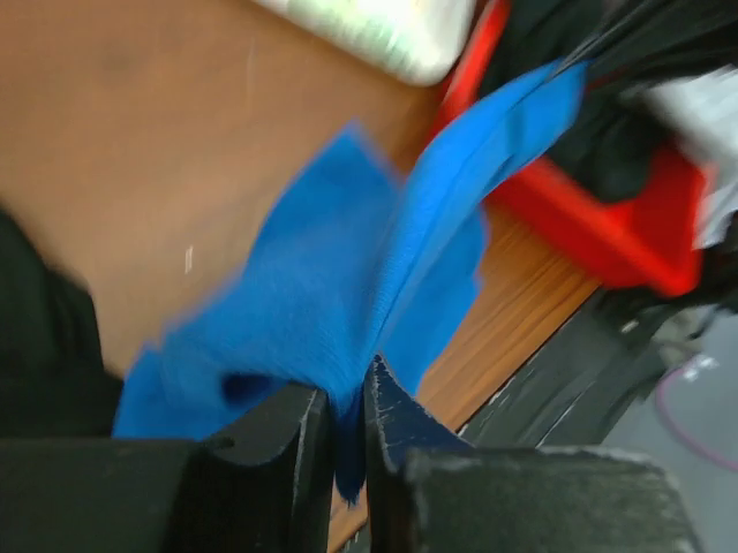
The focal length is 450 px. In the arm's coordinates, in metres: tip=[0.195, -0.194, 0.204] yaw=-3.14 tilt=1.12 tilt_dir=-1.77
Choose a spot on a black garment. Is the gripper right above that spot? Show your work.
Black garment: pixel (58, 391)
Going straight down, the gripper lands at: (256, 372)
Gap right in the image ≈ -0.111 m
Gap up in the image ≈ -0.014 m
Image right, in the arm's axes = (cos(yaw), sin(yaw)) = (cos(-3.14), sin(-3.14)) = (-1.000, -0.002)
Image up, in the arm's axes = (-sin(yaw), cos(yaw)) = (0.002, -1.000)
Move = gap right × image right + gap up × image up = -0.111 × (-1.000, -0.002) + (-0.014) × (0.002, -1.000) = (0.111, 0.014) m
Goal = tip + move = (0.195, -0.194) + (0.111, 0.014) = (0.306, -0.180) m
Length of the move = √(0.111² + 0.014²) = 0.112 m
Lined up (within 0.02 m)? 0.112 ≥ 0.02, so no
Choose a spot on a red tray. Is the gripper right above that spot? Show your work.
Red tray: pixel (624, 252)
Going straight down, the gripper lands at: (256, 372)
Gap right in the image ≈ 0.299 m
Gap up in the image ≈ 0.107 m
Image right, in the arm's axes = (cos(yaw), sin(yaw)) = (cos(-3.14), sin(-3.14)) = (-1.000, -0.002)
Image up, in the arm's axes = (-sin(yaw), cos(yaw)) = (0.002, -1.000)
Move = gap right × image right + gap up × image up = 0.299 × (-1.000, -0.002) + 0.107 × (0.002, -1.000) = (-0.299, -0.108) m
Goal = tip + move = (0.195, -0.194) + (-0.299, -0.108) = (-0.104, -0.302) m
Length of the move = √((-0.299)² + (-0.108)²) = 0.318 m
Lined up (within 0.02 m)? 0.318 ≥ 0.02, so no
